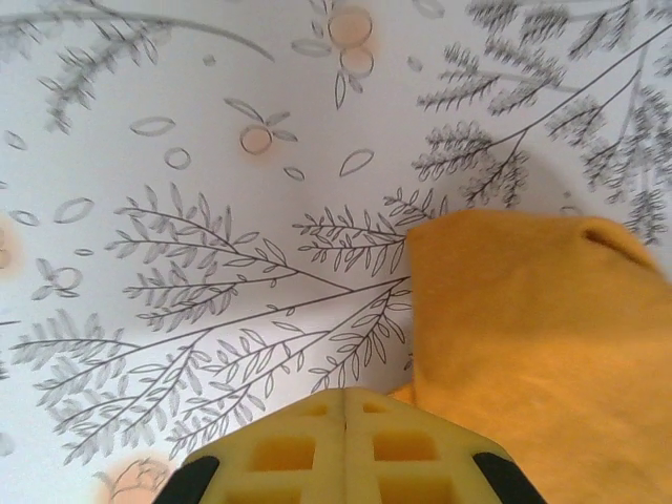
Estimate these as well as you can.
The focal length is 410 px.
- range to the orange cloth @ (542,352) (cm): 11.4
